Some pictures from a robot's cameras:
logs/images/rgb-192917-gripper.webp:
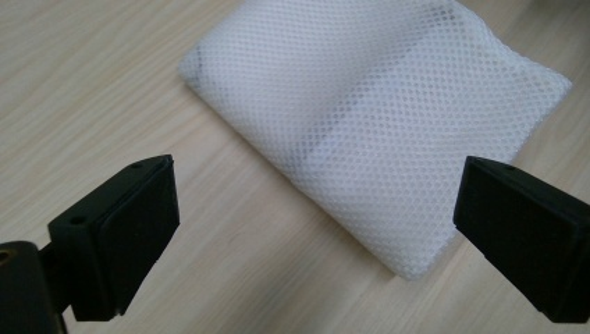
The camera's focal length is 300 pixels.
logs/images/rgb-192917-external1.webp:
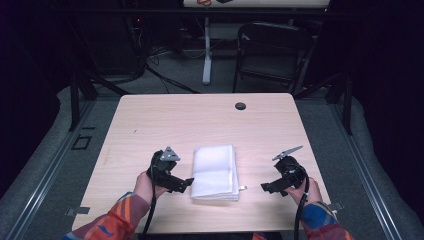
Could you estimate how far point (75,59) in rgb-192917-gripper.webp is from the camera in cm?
21.6

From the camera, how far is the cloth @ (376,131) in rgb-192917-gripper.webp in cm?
18.6

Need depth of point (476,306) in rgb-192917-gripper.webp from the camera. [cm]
16.7

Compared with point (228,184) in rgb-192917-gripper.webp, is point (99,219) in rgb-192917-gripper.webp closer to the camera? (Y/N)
Y

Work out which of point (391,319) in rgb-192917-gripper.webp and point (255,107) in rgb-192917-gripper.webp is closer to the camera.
point (391,319) in rgb-192917-gripper.webp

